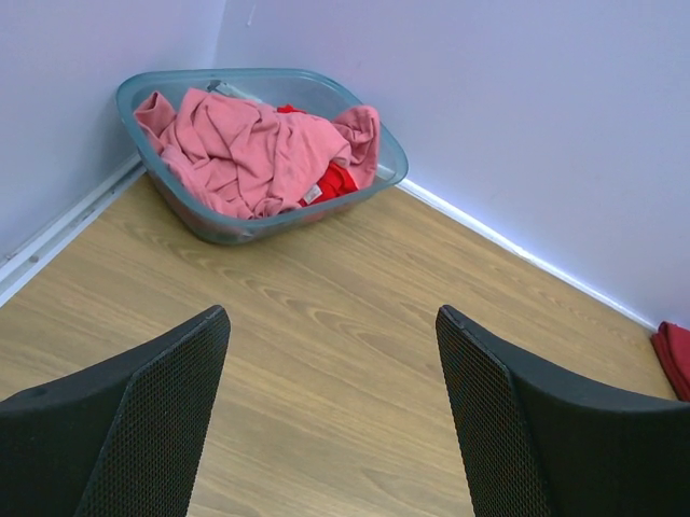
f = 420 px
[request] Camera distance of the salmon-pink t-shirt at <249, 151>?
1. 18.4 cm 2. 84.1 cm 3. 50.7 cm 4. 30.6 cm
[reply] 3.
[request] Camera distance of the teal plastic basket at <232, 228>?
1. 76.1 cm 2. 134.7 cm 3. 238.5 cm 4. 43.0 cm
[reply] 4.
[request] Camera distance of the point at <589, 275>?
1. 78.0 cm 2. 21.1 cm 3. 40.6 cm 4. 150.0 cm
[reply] 1.
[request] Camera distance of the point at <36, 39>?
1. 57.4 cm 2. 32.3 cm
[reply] 2.
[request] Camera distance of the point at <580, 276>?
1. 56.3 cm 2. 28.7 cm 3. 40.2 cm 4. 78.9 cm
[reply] 4.
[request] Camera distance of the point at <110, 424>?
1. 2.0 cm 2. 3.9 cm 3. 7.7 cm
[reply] 3.
